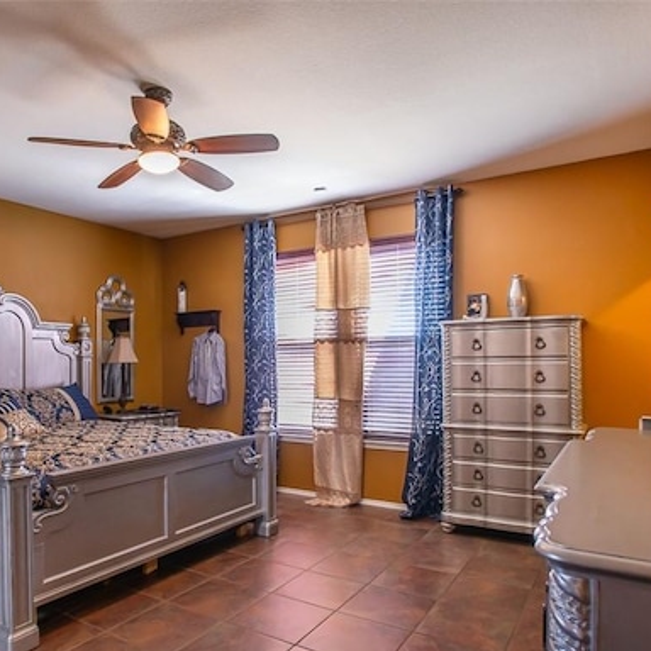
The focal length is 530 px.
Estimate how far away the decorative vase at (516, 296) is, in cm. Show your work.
Opposite edges: (517, 274), (517, 317)
Physical span ≈ 31.4 cm
Apparent span = 317 - 274 = 43 px
Depth = focal length · physical span / apparent span = 530 · 31.4 / 43 = 387.0 cm
